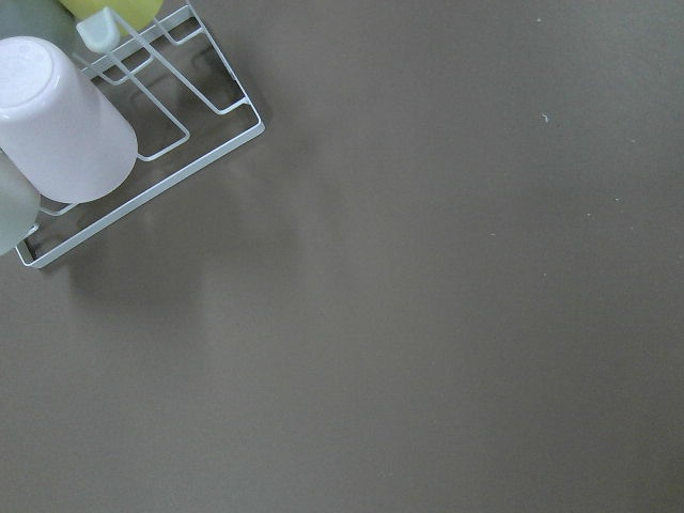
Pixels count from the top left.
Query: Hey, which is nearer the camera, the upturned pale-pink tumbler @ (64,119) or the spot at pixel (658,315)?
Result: Comparing the upturned pale-pink tumbler @ (64,119) with the spot at pixel (658,315), the nearer to the camera is the upturned pale-pink tumbler @ (64,119).
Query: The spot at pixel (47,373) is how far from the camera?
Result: The depth of the spot at pixel (47,373) is 402mm.
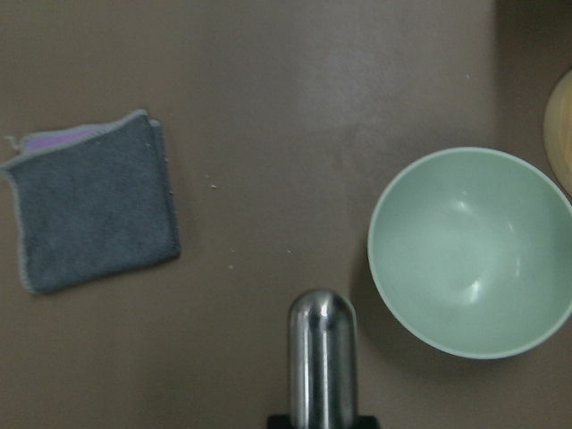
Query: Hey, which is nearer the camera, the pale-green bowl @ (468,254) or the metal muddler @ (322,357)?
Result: Comparing the pale-green bowl @ (468,254) with the metal muddler @ (322,357), the nearer to the camera is the metal muddler.
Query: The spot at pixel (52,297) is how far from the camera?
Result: The depth of the spot at pixel (52,297) is 325mm.
